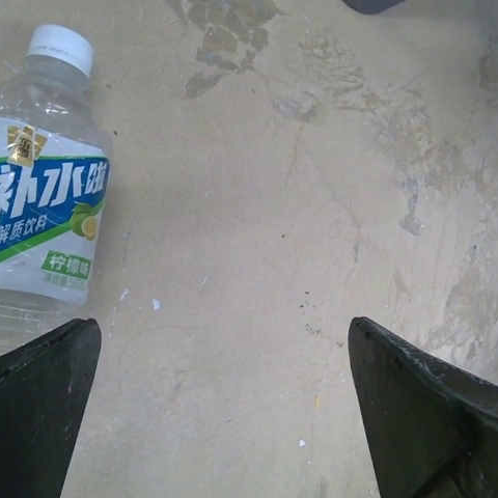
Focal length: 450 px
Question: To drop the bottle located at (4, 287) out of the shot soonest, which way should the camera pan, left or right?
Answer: Right

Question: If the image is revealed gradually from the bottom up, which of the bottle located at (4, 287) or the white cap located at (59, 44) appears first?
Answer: The bottle

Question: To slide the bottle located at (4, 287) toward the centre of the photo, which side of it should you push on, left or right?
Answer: Left

